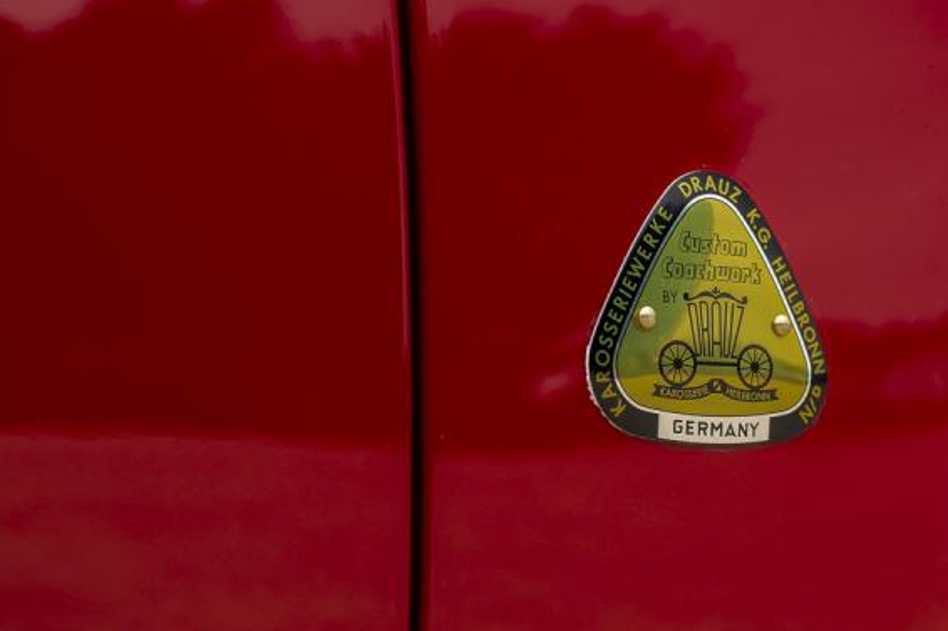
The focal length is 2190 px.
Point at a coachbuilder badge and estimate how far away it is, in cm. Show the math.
Pixel: (707, 327)
Edge pixels: (690, 173), (719, 444)
Apparent span = √((719 − 690)² + (444 − 173)²) = 273 px
Actual span ≈ 9.3 cm
Depth = focal length × actual span ÷ apparent span = 2190 × 9.3 ÷ 273 = 74.6 cm
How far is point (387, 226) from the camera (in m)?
0.70
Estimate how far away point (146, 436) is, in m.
0.67
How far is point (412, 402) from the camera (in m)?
0.70
